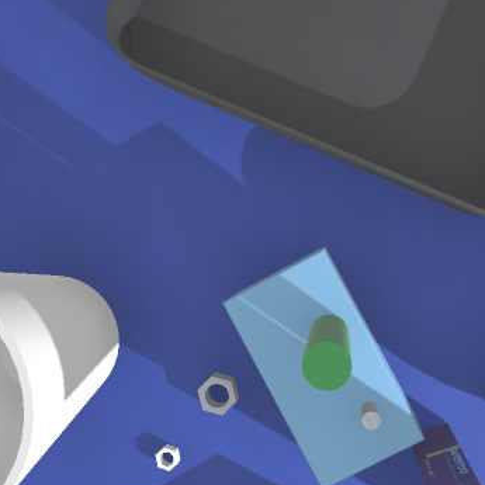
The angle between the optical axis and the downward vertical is 9 degrees.
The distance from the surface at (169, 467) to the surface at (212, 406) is 4 centimeters.
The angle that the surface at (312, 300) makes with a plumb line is 90 degrees.
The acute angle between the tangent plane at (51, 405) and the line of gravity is 6 degrees.
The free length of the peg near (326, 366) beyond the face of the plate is 6 centimeters.
